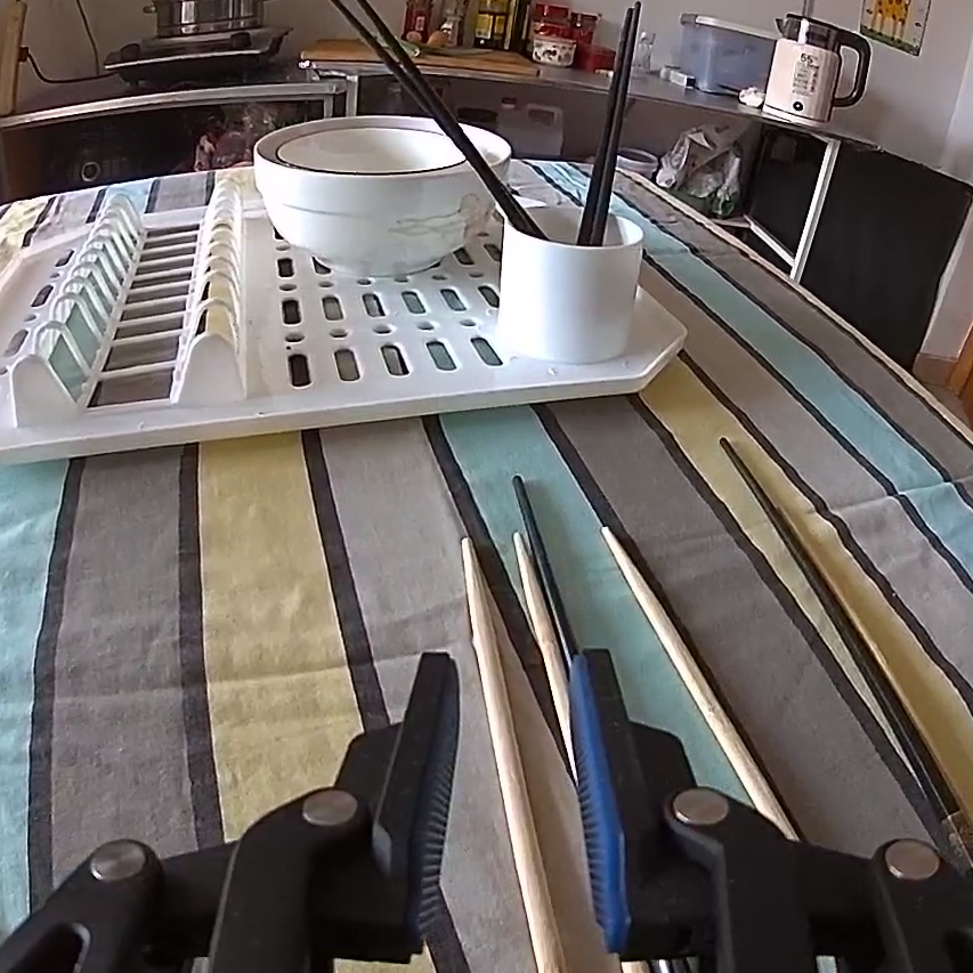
(1) If I push the white plastic dish rack at [168, 326] from its left side, will it move toward the centre or away from the centre of the photo?
A: toward the centre
B: away from the centre
Solution: A
(2) In a list sorted by decreasing x-coordinate, would an object exactly at the image centre come before or after the white plastic dish rack at [168, 326]?
A: after
B: before
Solution: B
